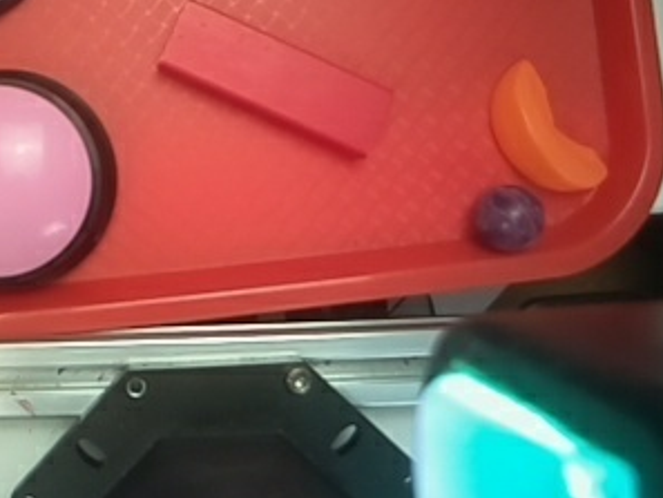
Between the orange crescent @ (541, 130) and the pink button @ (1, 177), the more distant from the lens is the orange crescent.
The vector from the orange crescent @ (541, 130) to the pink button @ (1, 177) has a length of 22 centimeters.
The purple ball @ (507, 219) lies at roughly 32 centimeters from the camera.
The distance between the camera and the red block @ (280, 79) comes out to 29 centimeters.
